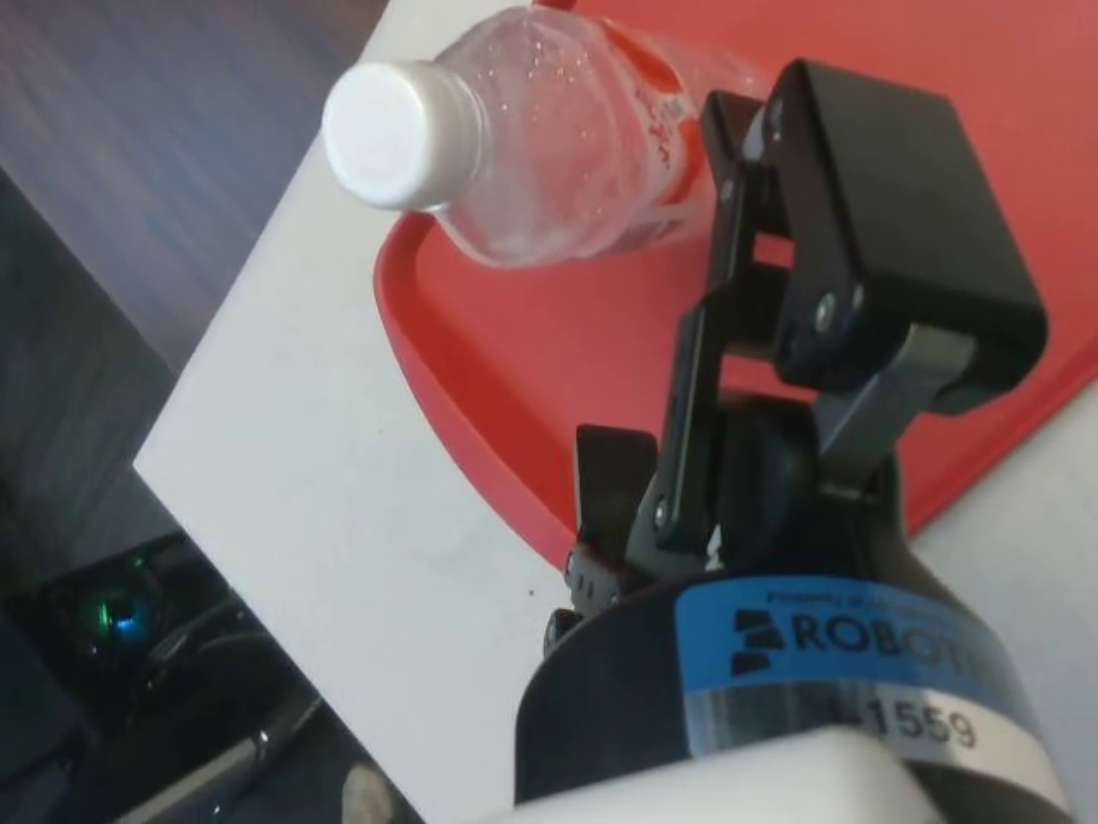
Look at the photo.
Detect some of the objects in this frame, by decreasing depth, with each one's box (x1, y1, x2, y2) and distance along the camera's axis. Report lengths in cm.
- red tray: [376, 0, 1098, 565]; 50.0 cm
- clear plastic bottle: [323, 7, 762, 266]; 25.3 cm

